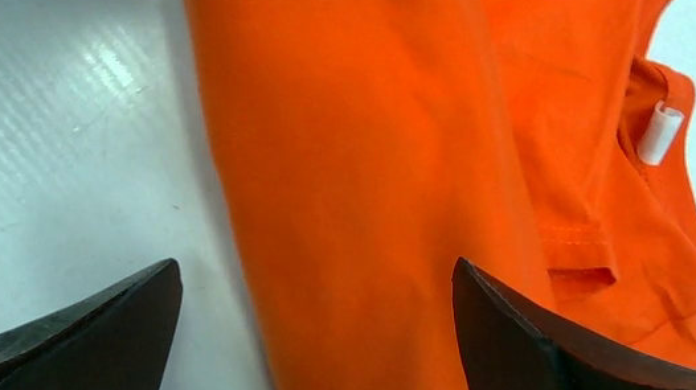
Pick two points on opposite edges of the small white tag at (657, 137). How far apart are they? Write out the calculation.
True size ≈ 2.7 cm
Edges: (644, 163), (672, 109)
Apparent size = sqrt((672 - 644)^2 + (163 - 109)^2) = 61 px
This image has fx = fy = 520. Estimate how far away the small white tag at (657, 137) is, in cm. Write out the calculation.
Depth = focal length * true size / apparent size = 520 * 2.7 / 61 = 23.0 cm
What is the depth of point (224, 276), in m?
0.185
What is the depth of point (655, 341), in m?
0.253
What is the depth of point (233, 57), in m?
0.155
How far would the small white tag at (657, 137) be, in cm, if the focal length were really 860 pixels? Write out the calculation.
Depth = focal length * true size / apparent size = 860 * 2.7 / 61 = 38.1 cm
